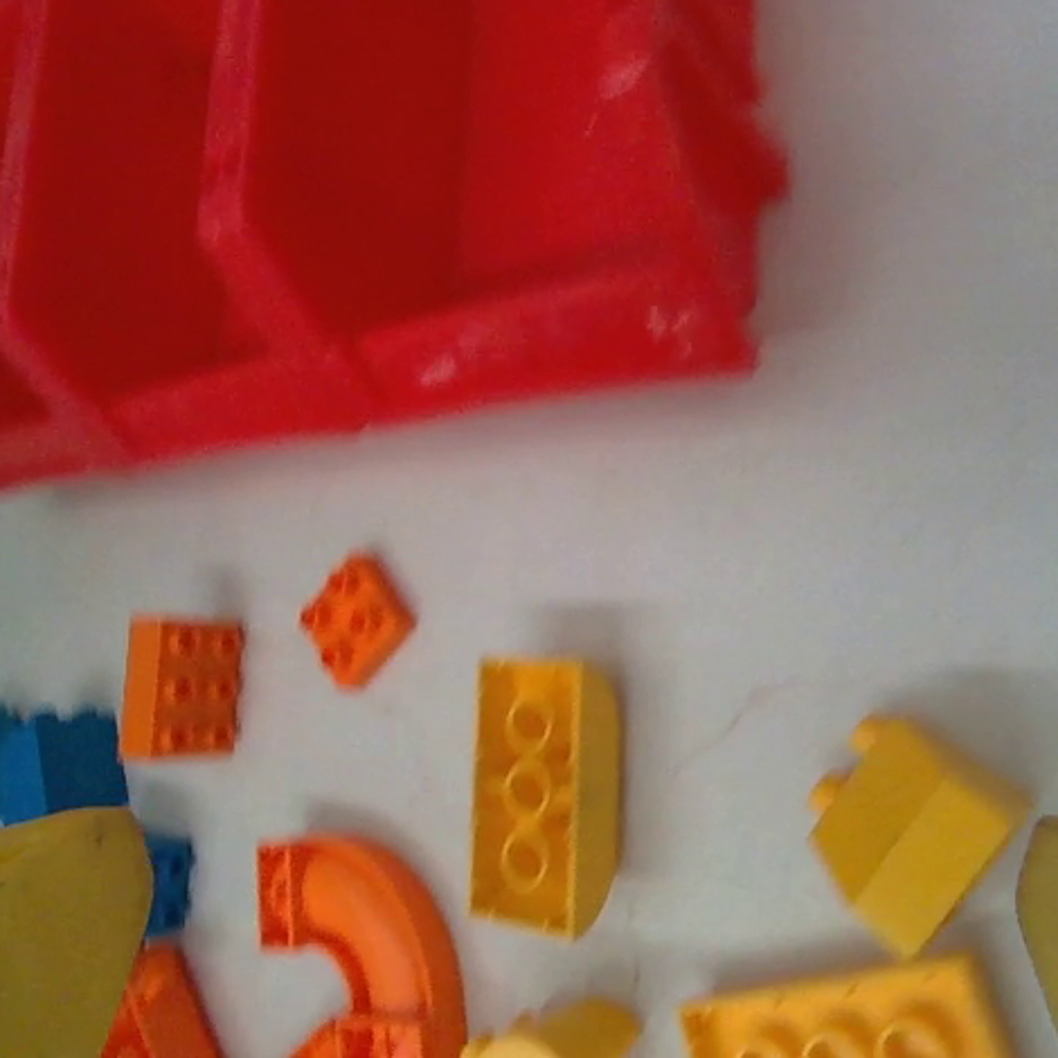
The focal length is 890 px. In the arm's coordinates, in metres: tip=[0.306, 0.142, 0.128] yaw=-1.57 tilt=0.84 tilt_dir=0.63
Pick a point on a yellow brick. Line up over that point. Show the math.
Yellow brick: pixel (548, 793)
Where the gripper would land: (851, 787)
Error right in the image ≈ -0.071 m
Error up in the image ≈ -0.005 m
Image right, in the arm's axes = (cos(yaw), sin(yaw)) = (cos(-1.57), sin(-1.57)) = (0.001, -1.000)
Image up, in the arm's axes = (-sin(yaw), cos(yaw)) = (1.000, 0.001)
Move = error right * image right + error up * image up = -0.071 * (0.001, -1.000) + (-0.005) * (1.000, 0.001) = (-0.005, 0.071) m
New position = tip + move = (0.306, 0.142) + (-0.005, 0.071) = (0.301, 0.213) m
Length of the move = sqrt((-0.005)^2 + 0.071^2) = 0.071 m
Lined up to begin with (within 0.02 m)? 0.071 >= 0.02, so no
